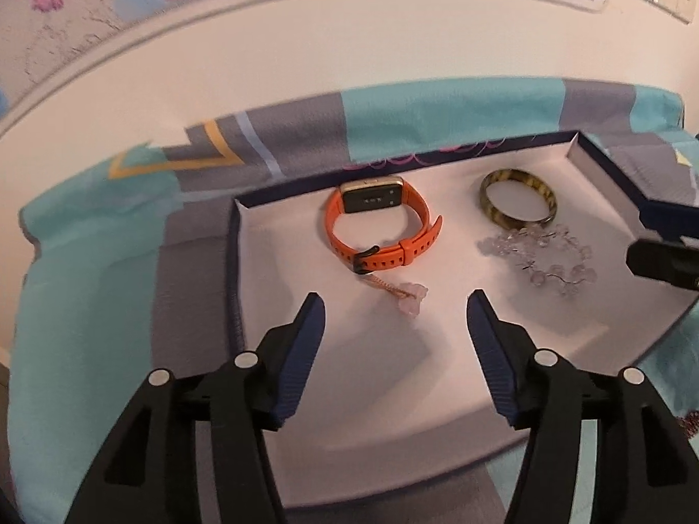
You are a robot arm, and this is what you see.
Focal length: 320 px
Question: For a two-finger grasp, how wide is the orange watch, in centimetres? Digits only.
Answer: 6.7

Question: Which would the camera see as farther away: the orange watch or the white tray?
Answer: orange watch

